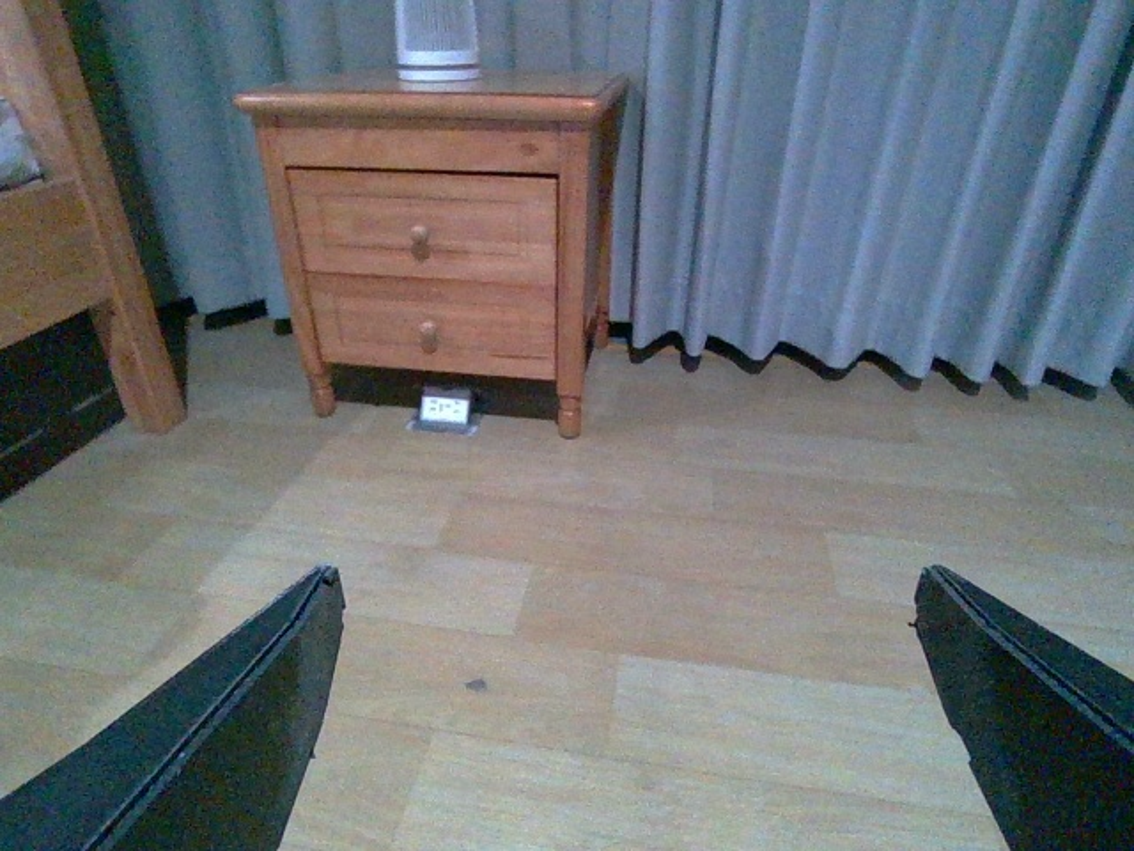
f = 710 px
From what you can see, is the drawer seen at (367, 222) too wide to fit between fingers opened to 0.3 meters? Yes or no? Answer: No
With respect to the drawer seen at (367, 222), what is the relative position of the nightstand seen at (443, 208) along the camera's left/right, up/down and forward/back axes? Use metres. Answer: 0.107 meters to the right, 0.011 meters up, 0.025 meters back
